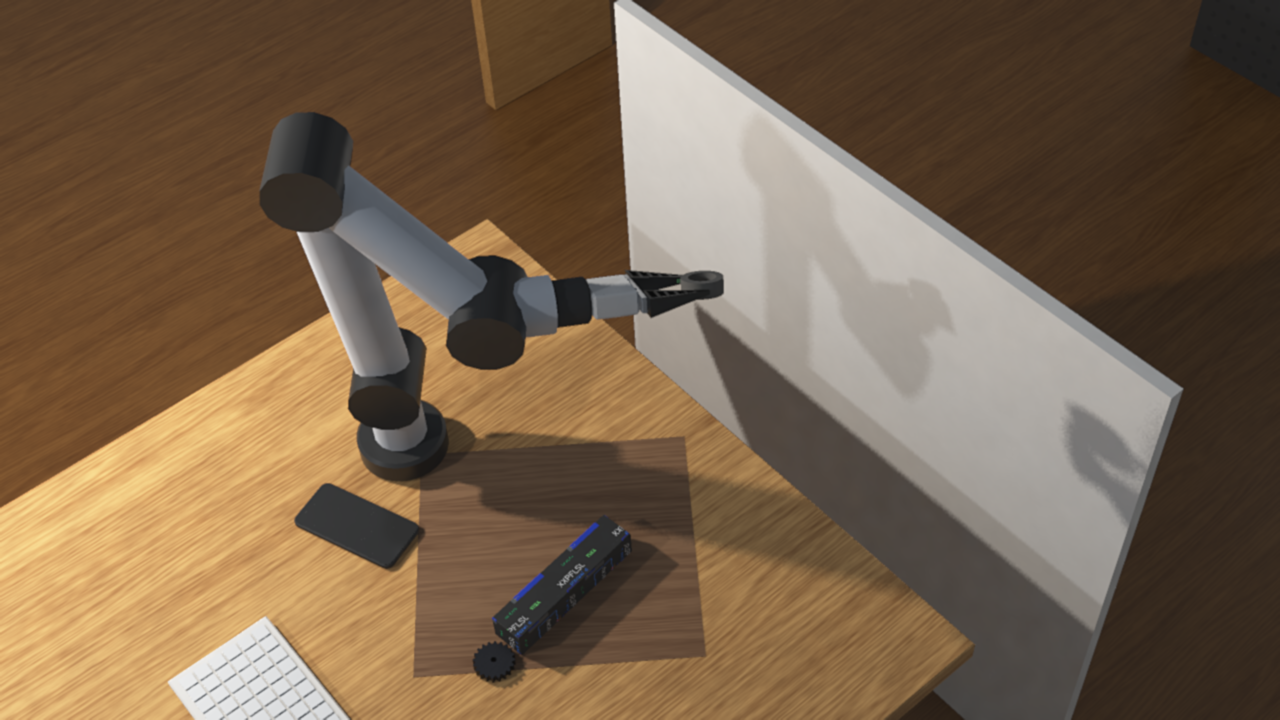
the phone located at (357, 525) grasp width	0.07 m
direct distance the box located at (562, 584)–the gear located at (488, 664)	0.12 m
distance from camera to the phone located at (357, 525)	1.96 m
